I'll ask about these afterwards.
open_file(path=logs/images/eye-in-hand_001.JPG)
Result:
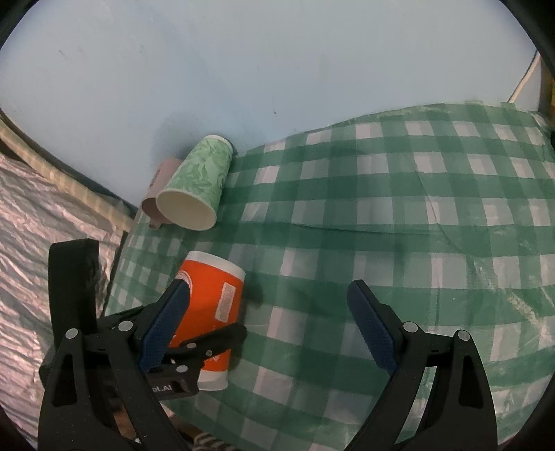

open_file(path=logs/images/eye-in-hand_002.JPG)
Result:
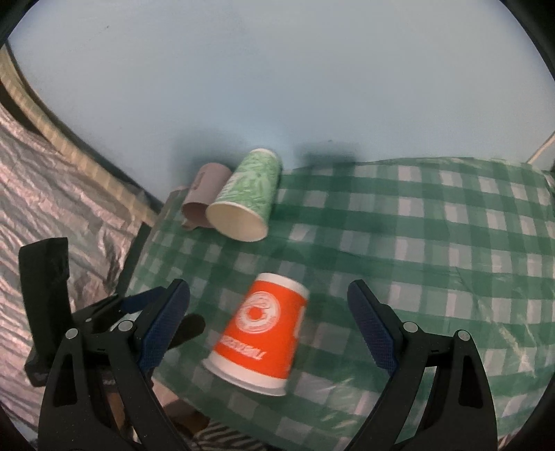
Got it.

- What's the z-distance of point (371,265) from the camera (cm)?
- 21.8 cm
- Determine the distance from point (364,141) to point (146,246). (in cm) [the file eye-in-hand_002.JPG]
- 48.3 cm
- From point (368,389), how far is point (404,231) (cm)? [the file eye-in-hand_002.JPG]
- 18.0 cm
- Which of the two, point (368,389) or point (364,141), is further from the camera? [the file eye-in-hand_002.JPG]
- point (364,141)
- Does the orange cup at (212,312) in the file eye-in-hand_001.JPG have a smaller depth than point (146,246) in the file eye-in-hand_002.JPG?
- yes
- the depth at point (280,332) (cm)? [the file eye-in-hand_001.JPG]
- 17.2 cm
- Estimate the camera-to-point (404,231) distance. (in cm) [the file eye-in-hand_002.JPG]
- 21.9 cm
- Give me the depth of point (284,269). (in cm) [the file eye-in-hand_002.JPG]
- 26.3 cm
